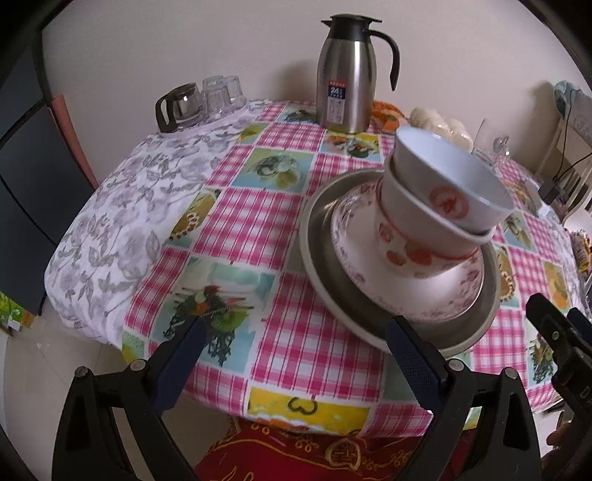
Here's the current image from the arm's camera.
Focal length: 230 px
what is distance of the spot at pixel (317, 182) to the camera
(A) 34 cm
(B) 17 cm
(C) 4 cm
(D) 8 cm
A
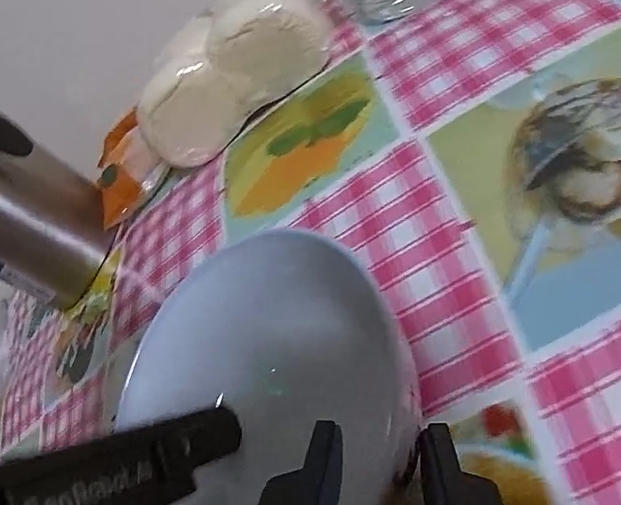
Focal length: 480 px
what is distance of the spot at pixel (299, 411) to the camera
(A) 22 cm
(B) 43 cm
(C) 31 cm
(D) 15 cm
D
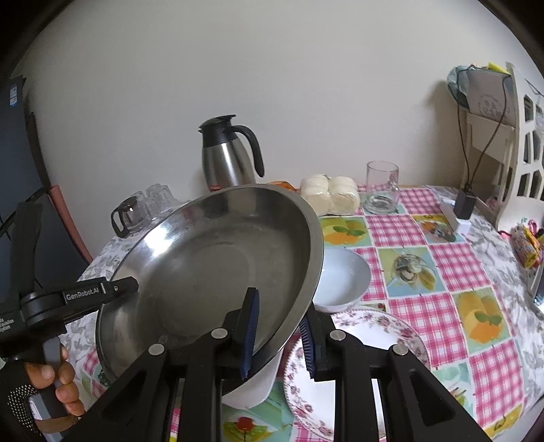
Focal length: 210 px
what is distance of the spot at pixel (214, 334) to the camera
(A) 12 cm
(B) 8 cm
B
